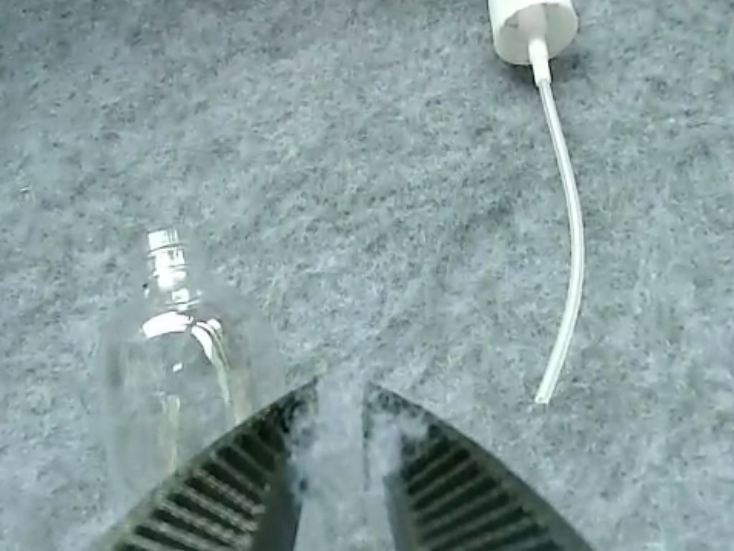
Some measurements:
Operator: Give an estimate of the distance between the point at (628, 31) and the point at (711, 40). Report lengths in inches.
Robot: The distance is about 0.9 inches.
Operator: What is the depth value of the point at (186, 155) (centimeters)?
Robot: The depth is 21.2 centimeters.
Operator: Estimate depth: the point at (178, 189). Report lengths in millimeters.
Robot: Somewhere near 207 millimeters.
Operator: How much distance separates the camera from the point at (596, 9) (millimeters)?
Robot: 213 millimeters.
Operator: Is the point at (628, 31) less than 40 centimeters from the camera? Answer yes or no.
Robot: Yes.
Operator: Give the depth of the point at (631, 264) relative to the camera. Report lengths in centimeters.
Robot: Depth: 17.9 centimeters.
